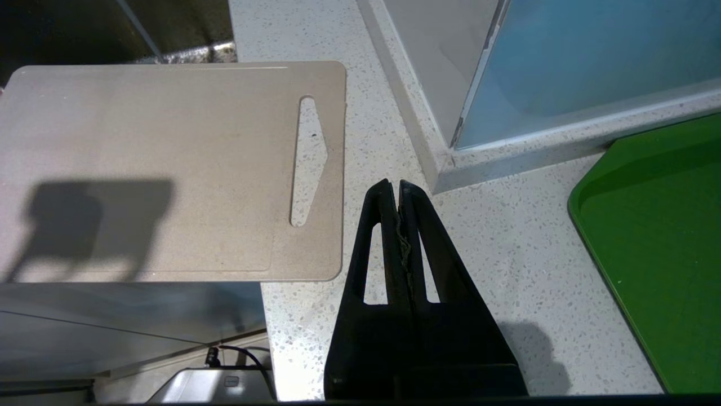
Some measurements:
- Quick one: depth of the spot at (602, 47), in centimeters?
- 24.0 centimeters
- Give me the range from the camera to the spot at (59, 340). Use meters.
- 0.651 meters
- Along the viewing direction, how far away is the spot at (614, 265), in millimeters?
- 312 millimeters
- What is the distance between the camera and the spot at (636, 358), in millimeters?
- 286 millimeters
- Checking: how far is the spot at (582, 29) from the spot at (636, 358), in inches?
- 10.0 inches
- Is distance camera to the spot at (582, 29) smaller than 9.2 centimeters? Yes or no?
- no
